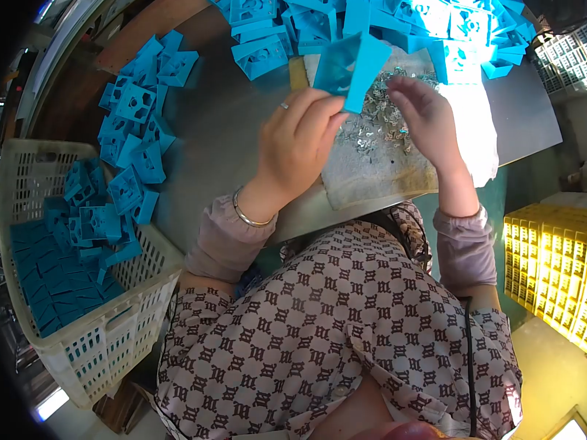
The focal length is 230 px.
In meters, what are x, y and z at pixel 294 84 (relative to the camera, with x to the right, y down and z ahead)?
(-0.005, -0.239, 0.349)

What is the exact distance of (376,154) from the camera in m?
0.339

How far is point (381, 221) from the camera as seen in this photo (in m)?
0.435

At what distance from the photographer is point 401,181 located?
0.349 metres

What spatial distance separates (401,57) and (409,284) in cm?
38.5

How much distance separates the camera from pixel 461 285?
26.5cm

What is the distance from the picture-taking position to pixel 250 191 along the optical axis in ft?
0.820

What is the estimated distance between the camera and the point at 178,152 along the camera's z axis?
1.449ft

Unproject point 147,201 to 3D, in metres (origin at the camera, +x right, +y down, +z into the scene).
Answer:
(-0.327, -0.039, 0.425)

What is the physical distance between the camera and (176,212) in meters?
0.453

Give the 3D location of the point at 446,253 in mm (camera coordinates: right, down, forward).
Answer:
(221, 51, 272)

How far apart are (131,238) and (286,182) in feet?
1.438

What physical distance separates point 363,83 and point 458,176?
161mm

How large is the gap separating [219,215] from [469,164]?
0.417m

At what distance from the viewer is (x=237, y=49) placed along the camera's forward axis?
0.304m

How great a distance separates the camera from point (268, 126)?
0.195 metres

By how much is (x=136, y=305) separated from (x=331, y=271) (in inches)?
13.79

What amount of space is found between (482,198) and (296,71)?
1.252 meters
